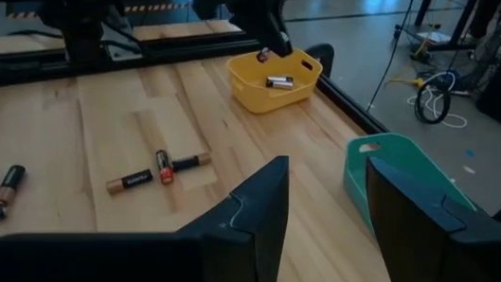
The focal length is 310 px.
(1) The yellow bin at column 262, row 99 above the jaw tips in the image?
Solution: Yes
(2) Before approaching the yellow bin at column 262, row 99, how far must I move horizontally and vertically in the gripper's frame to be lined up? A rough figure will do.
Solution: 6 centimetres left / 9 centimetres down
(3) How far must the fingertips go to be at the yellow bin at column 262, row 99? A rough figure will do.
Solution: Approx. 39 centimetres
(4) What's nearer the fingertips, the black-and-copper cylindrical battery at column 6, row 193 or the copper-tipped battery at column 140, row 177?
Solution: The copper-tipped battery
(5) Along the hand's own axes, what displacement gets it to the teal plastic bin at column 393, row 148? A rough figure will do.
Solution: 12 centimetres right / 13 centimetres down / 29 centimetres forward
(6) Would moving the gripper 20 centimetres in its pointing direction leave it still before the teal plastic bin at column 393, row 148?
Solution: Yes
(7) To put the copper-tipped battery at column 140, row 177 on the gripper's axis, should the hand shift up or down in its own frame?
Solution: Down
